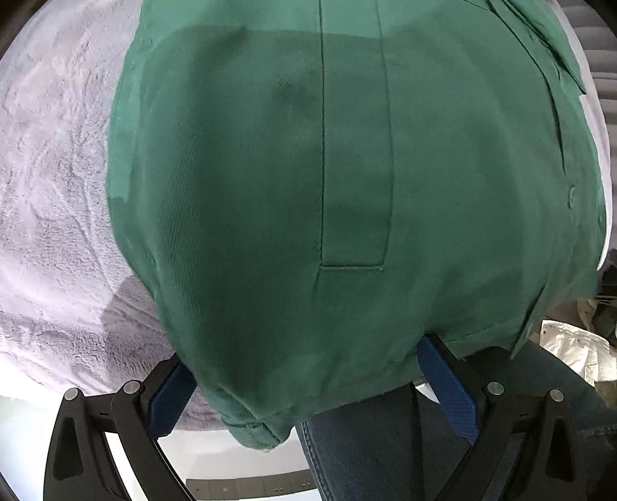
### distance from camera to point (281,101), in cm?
The z-distance from the camera to point (281,101) is 7.2 centimeters.

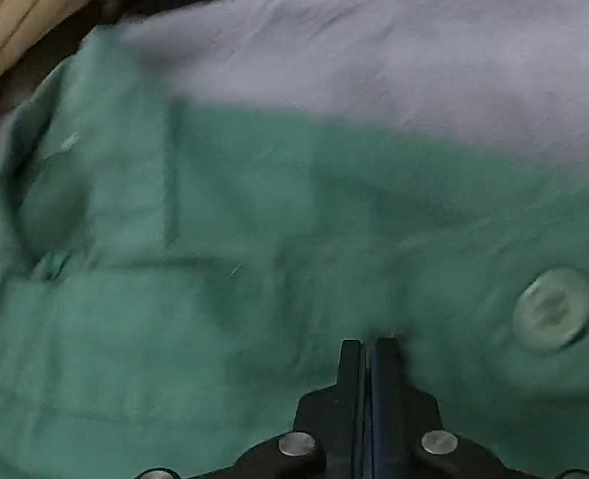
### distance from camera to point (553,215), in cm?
The z-distance from the camera to point (553,215) is 10.8 centimeters.

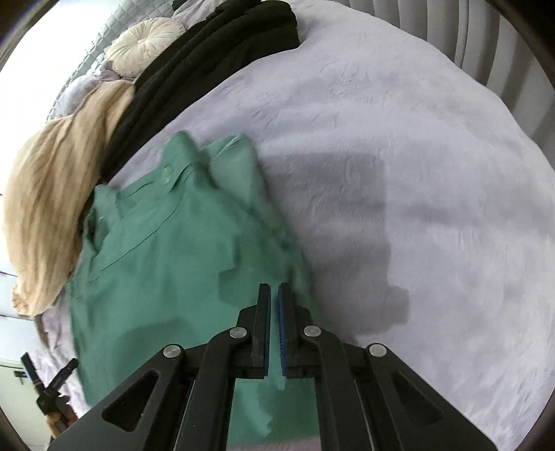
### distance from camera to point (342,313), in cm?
The z-distance from the camera to point (342,313) is 14.0 centimeters.

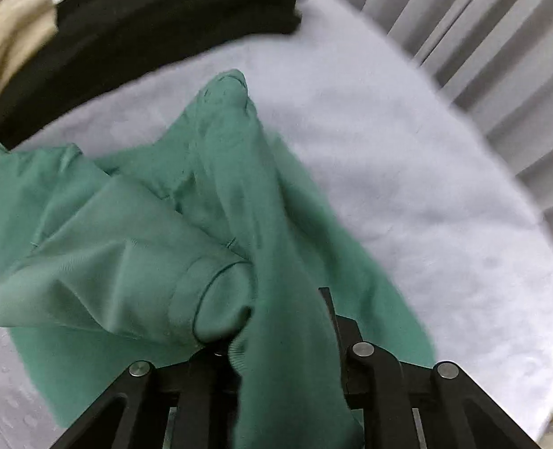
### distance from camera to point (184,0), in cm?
The z-distance from the camera to point (184,0) is 23.8 centimeters.

